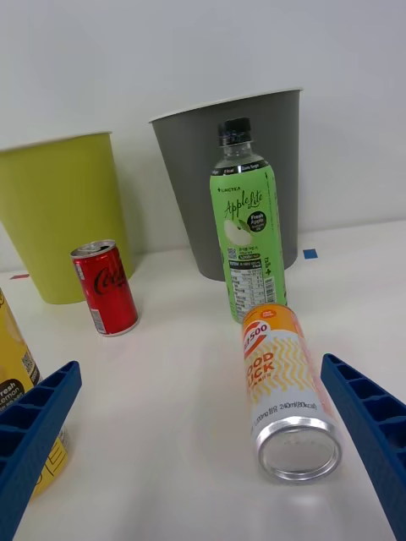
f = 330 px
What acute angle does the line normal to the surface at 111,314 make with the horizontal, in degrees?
1°

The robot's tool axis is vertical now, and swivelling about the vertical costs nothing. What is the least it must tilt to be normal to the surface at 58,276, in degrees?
89°

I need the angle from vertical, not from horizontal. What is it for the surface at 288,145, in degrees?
6°

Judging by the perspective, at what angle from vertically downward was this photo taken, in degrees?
67°

